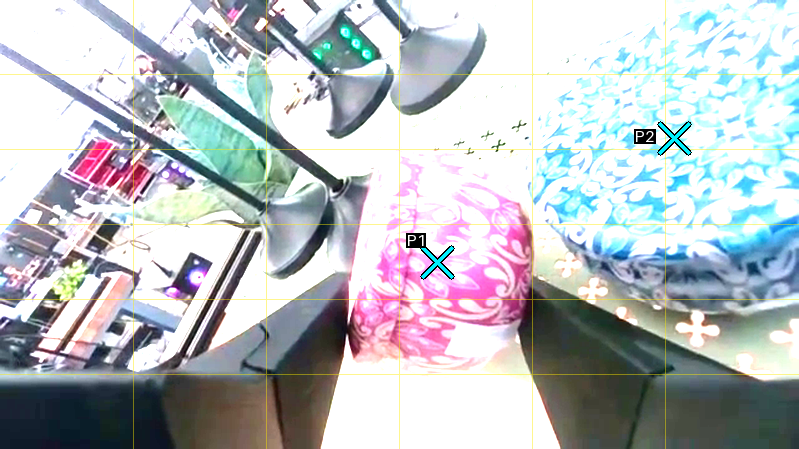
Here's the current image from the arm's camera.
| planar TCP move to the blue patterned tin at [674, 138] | 41 mm to the right, 44 mm up |
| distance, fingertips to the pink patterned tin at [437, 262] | 30 mm |
